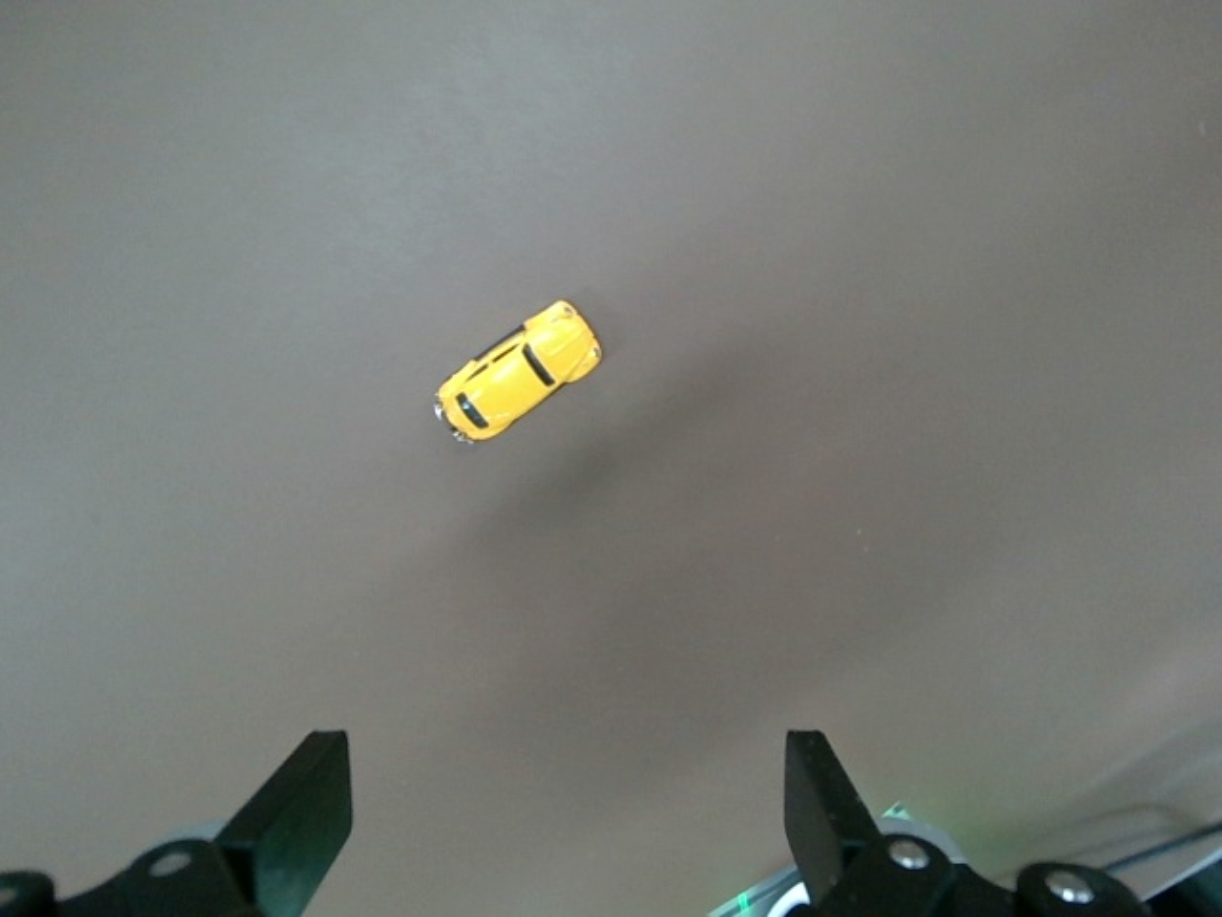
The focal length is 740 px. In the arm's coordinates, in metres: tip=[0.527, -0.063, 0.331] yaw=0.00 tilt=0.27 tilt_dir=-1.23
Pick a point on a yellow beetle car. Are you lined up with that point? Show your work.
Yellow beetle car: at (518, 371)
Where the gripper would land: (552, 393)
Gap right in the image ≈ -0.020 m
Gap up in the image ≈ 0.020 m
Image right, in the arm's axes = (cos(yaw), sin(yaw)) = (cos(0.00), sin(0.00)) = (1.000, 0.000)
Image up, in the arm's axes = (-sin(yaw), cos(yaw)) = (0.000, 1.000)
Move = gap right * image right + gap up * image up = -0.020 * (1.000, 0.000) + 0.020 * (0.000, 1.000) = (-0.020, 0.020) m
Target = tip + move = (0.527, -0.063) + (-0.020, 0.020) = (0.507, -0.043) m
Length of the move = sqrt((-0.020)^2 + 0.020^2) = 0.028 m
Lined up (within 0.02 m)? 0.028 >= 0.02, so no
